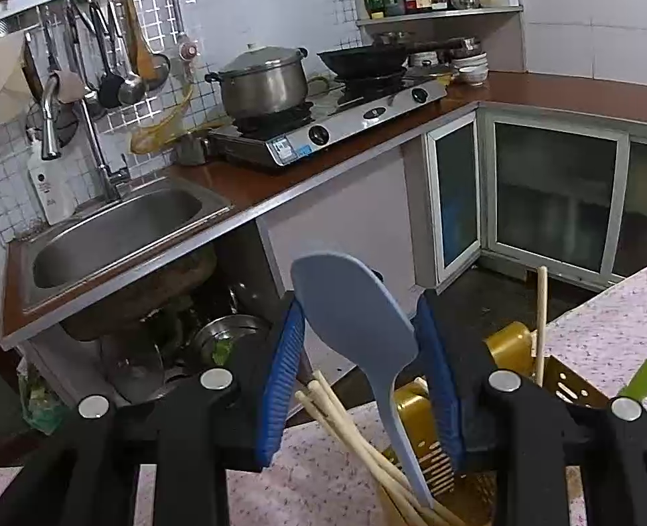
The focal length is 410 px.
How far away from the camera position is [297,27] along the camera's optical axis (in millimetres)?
1417

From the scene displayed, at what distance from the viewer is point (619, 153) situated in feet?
3.240

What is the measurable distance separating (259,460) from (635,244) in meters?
1.486

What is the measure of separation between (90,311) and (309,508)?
685mm

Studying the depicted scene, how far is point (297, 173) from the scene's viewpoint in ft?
3.211

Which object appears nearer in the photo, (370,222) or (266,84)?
(266,84)

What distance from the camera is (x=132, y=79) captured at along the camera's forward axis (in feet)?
3.254

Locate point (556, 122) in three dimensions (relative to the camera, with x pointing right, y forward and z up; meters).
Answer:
(0.738, 1.103, 0.427)

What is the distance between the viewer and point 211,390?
0.080 m

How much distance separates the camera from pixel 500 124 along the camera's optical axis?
50.63 inches

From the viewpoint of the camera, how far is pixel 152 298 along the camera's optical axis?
87.6 centimetres

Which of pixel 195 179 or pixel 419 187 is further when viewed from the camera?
pixel 419 187

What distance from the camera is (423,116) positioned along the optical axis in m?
1.205

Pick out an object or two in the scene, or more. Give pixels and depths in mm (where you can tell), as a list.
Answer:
- blue rice spoon [352, 317]: 119 mm
- yellow holder [439, 510]

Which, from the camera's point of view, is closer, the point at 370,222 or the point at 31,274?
the point at 31,274

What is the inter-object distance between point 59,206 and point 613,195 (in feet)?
5.608

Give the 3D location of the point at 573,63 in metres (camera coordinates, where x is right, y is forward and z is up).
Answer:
(1.083, 1.399, 0.833)

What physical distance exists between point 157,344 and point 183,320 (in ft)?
0.566
